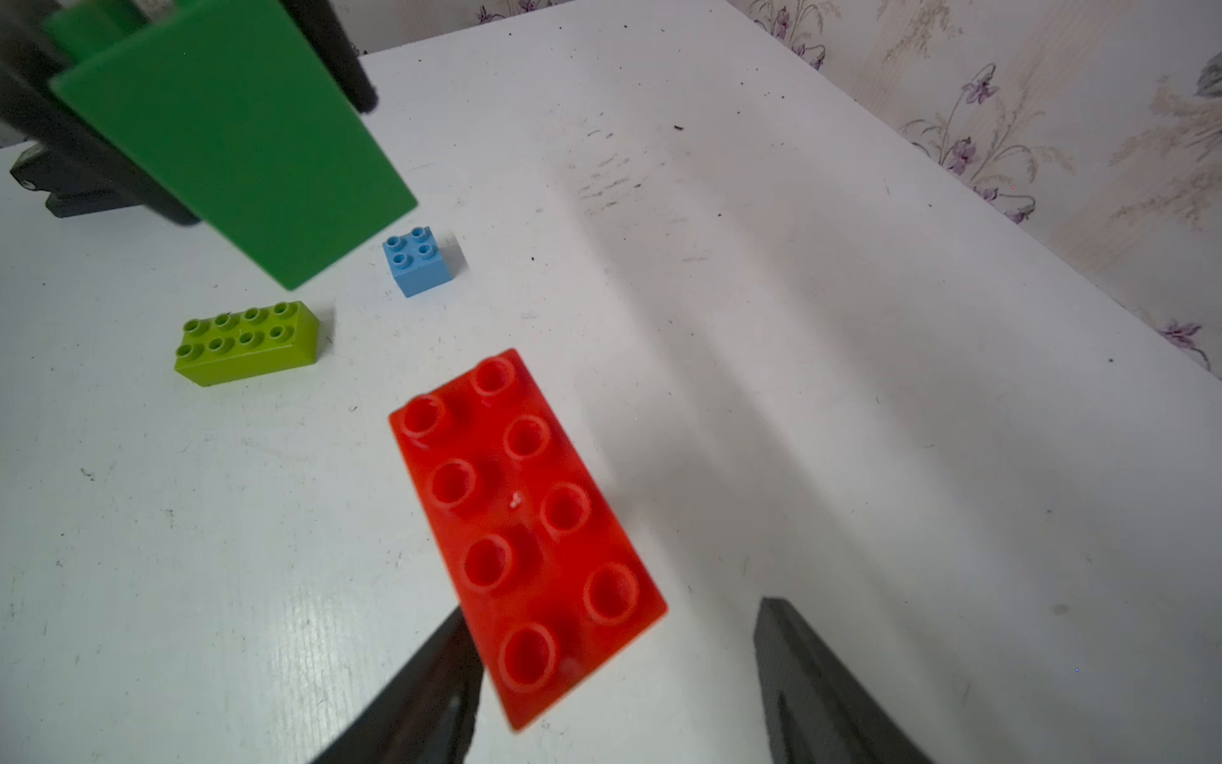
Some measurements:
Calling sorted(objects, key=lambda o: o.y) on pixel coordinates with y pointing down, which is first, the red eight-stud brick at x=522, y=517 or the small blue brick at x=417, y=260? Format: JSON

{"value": "the small blue brick"}

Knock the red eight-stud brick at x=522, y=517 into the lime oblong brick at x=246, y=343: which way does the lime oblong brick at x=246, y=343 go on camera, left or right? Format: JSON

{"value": "left"}

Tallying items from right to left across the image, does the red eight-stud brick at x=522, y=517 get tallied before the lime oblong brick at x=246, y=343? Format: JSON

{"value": "yes"}

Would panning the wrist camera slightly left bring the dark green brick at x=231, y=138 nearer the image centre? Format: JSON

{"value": "yes"}

